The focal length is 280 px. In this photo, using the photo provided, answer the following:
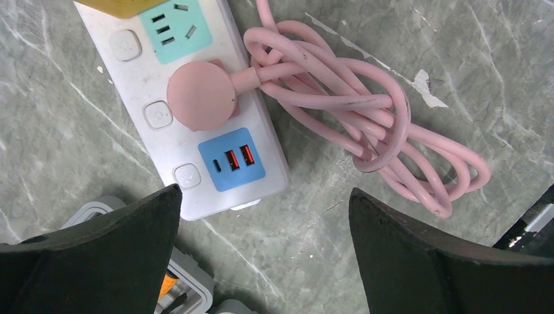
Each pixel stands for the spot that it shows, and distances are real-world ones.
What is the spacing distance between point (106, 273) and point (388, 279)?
3.53 inches

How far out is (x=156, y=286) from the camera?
118mm

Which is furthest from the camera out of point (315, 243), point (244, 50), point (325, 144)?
point (315, 243)

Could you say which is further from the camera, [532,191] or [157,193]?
[532,191]

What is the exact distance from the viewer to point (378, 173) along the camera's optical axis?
8.11 inches

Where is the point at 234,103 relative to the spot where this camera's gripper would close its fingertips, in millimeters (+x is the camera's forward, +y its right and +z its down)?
(2, -16, -47)

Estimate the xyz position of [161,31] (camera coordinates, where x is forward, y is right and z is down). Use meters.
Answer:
(0.158, -0.065, -0.072)

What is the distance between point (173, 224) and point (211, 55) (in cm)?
9.4

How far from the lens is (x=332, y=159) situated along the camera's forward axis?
0.21 metres

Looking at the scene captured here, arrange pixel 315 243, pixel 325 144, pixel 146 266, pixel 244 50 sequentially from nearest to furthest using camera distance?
1. pixel 146 266
2. pixel 244 50
3. pixel 325 144
4. pixel 315 243

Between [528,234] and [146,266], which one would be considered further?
[528,234]

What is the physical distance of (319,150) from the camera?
0.671 feet

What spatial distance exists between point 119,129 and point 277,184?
0.410 ft

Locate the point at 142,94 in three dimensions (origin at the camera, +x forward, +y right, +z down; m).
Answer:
(0.166, -0.080, -0.038)

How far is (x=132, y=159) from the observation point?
0.694 feet

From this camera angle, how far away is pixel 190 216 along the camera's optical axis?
7.38 inches

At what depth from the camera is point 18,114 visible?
204mm

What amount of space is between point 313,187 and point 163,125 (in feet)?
0.37

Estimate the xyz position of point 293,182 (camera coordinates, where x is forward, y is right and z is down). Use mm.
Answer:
(212, 13, 18)

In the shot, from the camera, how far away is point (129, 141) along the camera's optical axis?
8.17 inches

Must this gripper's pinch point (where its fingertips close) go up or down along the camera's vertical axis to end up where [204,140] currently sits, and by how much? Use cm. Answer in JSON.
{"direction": "up", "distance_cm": 2.9}

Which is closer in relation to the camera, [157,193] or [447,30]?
[157,193]

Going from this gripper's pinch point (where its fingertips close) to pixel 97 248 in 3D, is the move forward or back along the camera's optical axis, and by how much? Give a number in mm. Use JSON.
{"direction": "back", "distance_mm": 70}

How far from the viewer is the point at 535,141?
197 millimetres

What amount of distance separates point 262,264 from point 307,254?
0.124ft

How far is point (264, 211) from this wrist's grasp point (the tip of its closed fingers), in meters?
0.07

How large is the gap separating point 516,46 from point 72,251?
0.25m
